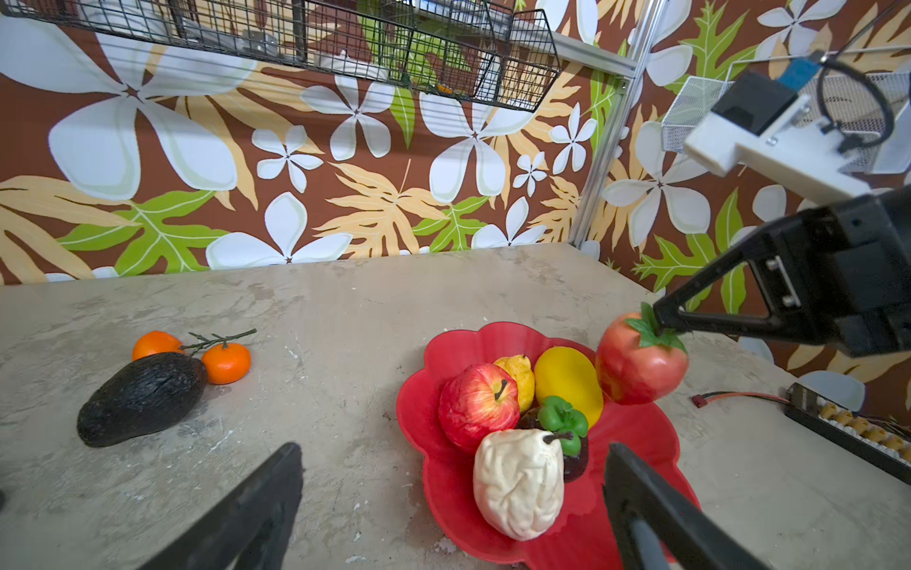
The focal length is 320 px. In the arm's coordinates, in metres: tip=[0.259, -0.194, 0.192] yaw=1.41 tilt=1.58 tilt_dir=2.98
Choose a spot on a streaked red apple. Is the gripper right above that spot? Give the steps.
Streaked red apple: pixel (478, 398)
Where the gripper would land: below the picture
Offset right in the picture ≈ 0.041 m
Offset up in the picture ≈ 0.132 m
Picture right, in the arm's axes = (cos(yaw), sin(yaw)) = (cos(1.41), sin(1.41)) = (0.160, 0.987)
Picture up, in the arm's axes = (-sin(yaw), cos(yaw)) = (-0.987, 0.160)
Move = offset right × picture right + offset up × picture up = 0.041 × (0.160, 0.987) + 0.132 × (-0.987, 0.160) = (-0.124, 0.062) m
Target = tip + move = (0.259, -0.194) + (-0.124, 0.062) = (0.135, -0.132) m
Distance to move = √((-0.124)² + 0.062²) = 0.139 m
Lined up (within 0.02 m)? 0.139 ≥ 0.02, so no
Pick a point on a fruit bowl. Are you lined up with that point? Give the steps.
Fruit bowl: pixel (577, 543)
Where the gripper would land: below the picture
Offset right in the picture ≈ 0.124 m
Offset up in the picture ≈ 0.070 m
Picture right, in the arm's axes = (cos(yaw), sin(yaw)) = (cos(1.41), sin(1.41)) = (0.160, 0.987)
Picture up, in the arm's axes = (-sin(yaw), cos(yaw)) = (-0.987, 0.160)
Move = offset right × picture right + offset up × picture up = 0.124 × (0.160, 0.987) + 0.070 × (-0.987, 0.160) = (-0.049, 0.134) m
Target = tip + move = (0.259, -0.194) + (-0.049, 0.134) = (0.210, -0.060) m
Distance to move = √((-0.049)² + 0.134²) = 0.143 m
Lined up (within 0.02 m)? 0.143 ≥ 0.02, so no
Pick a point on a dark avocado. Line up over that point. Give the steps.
Dark avocado: pixel (153, 393)
Where the gripper would land: below the picture
Offset right in the picture ≈ -0.215 m
Offset up in the picture ≈ 0.130 m
Picture right, in the arm's axes = (cos(yaw), sin(yaw)) = (cos(1.41), sin(1.41)) = (0.160, 0.987)
Picture up, in the arm's axes = (-sin(yaw), cos(yaw)) = (-0.987, 0.160)
Move = offset right × picture right + offset up × picture up = -0.215 × (0.160, 0.987) + 0.130 × (-0.987, 0.160) = (-0.163, -0.191) m
Target = tip + move = (0.259, -0.194) + (-0.163, -0.191) = (0.096, -0.385) m
Distance to move = √((-0.163)² + (-0.191)²) = 0.251 m
Lined up already (within 0.02 m)? 0.251 ≥ 0.02, so no
